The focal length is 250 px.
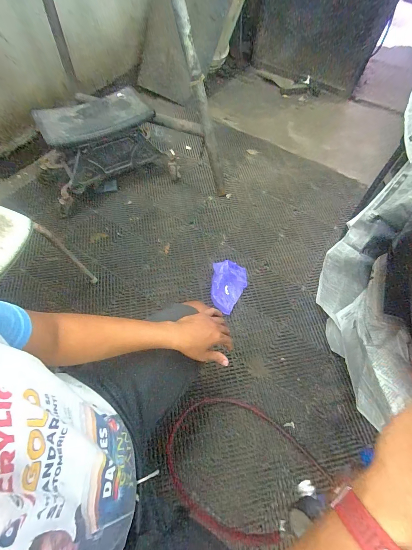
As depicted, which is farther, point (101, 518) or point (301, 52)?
point (301, 52)

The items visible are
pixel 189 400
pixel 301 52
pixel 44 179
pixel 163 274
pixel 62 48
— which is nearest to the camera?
pixel 189 400

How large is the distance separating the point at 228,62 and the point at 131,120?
130.3 centimetres

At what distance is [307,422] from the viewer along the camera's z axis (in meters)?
0.825

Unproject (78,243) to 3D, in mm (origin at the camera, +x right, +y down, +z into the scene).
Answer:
(-568, -139, 1120)

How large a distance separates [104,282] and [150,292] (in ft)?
0.642

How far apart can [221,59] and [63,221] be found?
1626 millimetres

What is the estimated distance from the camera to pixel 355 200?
51.34 inches

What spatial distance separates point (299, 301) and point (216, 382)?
46.8 cm

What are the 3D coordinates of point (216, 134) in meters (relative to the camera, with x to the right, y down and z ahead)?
(0.060, -0.835, 1.491)

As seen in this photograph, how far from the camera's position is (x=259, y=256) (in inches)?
44.15

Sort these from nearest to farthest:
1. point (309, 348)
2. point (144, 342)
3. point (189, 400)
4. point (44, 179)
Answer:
point (144, 342) < point (189, 400) < point (309, 348) < point (44, 179)

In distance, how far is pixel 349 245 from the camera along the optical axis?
795 millimetres

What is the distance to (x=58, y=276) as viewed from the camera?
101.9 centimetres

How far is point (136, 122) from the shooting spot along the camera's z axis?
3.481 ft

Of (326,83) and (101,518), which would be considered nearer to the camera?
(101,518)

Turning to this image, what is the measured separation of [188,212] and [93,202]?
1.465 ft

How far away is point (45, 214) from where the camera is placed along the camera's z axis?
1.175m

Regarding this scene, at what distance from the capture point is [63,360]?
1.425ft

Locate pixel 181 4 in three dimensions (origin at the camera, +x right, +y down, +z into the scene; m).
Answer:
(-0.079, -0.867, 0.806)

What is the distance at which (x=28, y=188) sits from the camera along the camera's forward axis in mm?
1260

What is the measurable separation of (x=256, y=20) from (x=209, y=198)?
4.185 feet
